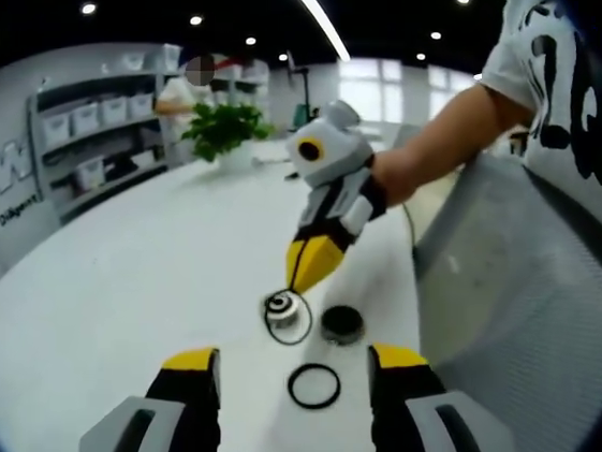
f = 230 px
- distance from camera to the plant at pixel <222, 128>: 74.0 cm
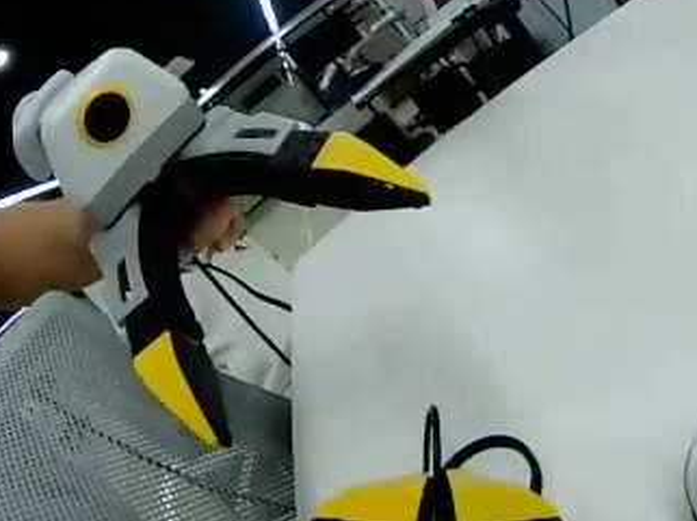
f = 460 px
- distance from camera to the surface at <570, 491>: 11.3 cm
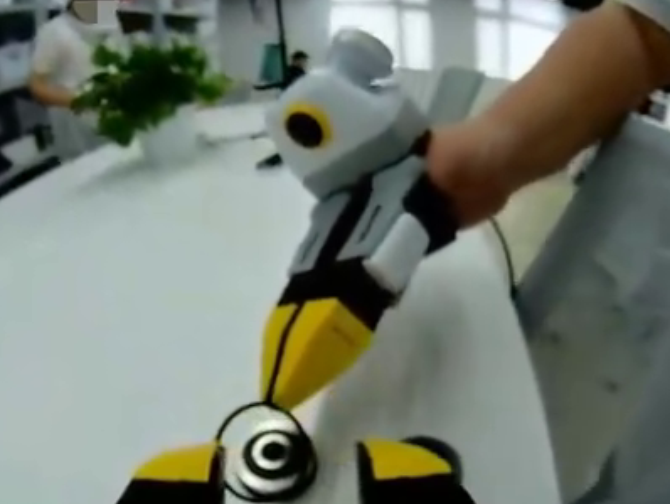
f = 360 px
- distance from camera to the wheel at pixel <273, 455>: 15.0 cm
